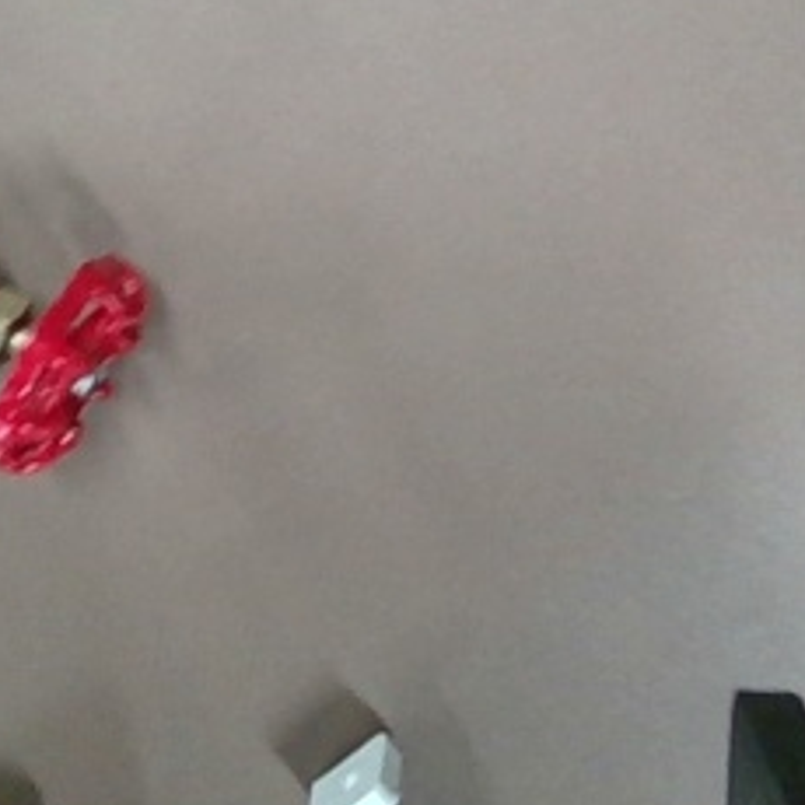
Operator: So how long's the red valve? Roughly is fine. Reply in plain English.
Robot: Best guess, 0.05 meters.
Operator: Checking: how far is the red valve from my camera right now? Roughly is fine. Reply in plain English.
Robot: Approximately 0.29 meters.
